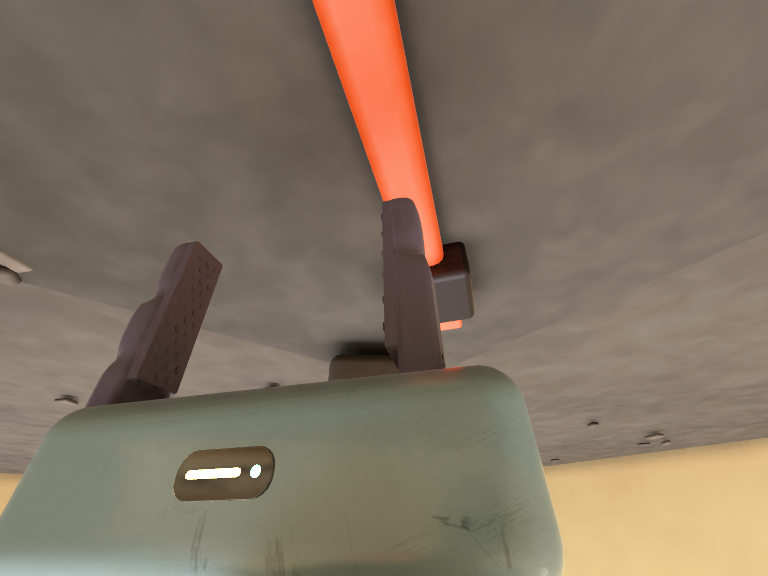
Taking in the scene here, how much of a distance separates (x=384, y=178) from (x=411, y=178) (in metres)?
0.013

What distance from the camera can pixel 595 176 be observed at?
17.2 cm

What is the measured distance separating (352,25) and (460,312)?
0.578ft

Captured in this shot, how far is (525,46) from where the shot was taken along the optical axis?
0.124 m

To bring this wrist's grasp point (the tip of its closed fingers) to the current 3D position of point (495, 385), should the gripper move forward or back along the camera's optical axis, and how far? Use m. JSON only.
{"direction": "back", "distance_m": 0.062}

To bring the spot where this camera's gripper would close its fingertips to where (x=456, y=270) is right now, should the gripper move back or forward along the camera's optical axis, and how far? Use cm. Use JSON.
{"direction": "forward", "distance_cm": 8.2}

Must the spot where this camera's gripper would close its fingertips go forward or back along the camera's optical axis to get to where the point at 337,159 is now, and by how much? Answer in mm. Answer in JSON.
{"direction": "forward", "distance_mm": 45}

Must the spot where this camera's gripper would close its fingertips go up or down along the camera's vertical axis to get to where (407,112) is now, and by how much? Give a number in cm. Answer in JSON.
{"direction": "up", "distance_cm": 4.6}

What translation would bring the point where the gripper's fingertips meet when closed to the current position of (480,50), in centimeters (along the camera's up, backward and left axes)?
(6.7, -0.8, -3.7)

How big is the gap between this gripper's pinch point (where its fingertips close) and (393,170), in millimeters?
44

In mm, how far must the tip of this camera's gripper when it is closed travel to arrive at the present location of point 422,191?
53

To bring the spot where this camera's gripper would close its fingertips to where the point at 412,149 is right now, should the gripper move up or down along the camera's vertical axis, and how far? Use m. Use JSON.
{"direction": "up", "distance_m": 0.036}

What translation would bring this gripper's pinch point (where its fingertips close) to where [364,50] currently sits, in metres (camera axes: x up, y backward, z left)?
(0.057, 0.006, 0.007)

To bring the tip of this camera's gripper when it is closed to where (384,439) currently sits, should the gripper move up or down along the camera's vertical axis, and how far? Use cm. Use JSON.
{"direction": "down", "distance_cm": 5.0}

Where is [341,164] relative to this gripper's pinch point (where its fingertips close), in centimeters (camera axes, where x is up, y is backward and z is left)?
(3.8, -4.7, 2.2)

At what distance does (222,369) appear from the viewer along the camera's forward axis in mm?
398

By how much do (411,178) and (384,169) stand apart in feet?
0.045

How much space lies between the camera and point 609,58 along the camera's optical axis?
0.418 ft

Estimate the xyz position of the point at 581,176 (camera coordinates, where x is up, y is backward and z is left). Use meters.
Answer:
(0.060, -0.172, -0.106)

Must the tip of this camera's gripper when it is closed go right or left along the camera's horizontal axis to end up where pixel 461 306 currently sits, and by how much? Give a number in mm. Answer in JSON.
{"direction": "right", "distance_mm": 54}
